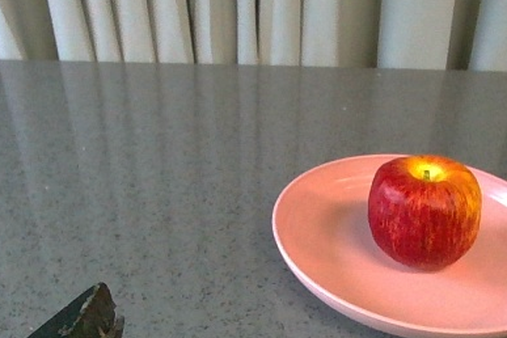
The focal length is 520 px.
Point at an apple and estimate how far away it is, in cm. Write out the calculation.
Pixel: (425, 198)
Endpoints: (425, 155), (425, 270)
Span in pixels = 270 - 155 = 115 px
Physical span ≈ 7.3 cm
Depth = focal length × physical span / span in pixels = 520 × 7.3 / 115 = 33.0 cm
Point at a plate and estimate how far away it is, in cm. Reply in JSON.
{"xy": [494, 294], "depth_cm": 31.8}
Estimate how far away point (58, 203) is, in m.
0.41
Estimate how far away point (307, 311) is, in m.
0.31
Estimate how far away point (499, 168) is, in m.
0.48
